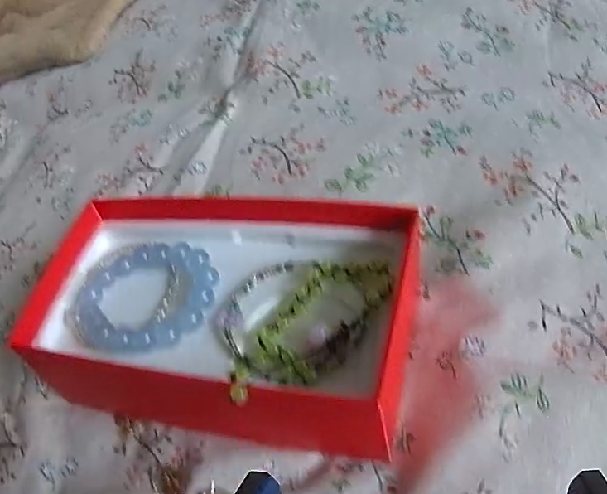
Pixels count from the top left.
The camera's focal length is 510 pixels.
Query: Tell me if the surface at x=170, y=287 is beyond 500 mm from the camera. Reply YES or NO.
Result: NO.
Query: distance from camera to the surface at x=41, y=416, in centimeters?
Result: 24
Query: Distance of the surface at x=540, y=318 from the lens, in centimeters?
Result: 22
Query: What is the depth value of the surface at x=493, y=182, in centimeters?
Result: 28
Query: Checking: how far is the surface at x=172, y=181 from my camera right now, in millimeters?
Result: 338
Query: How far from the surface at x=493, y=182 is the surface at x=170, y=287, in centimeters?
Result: 18
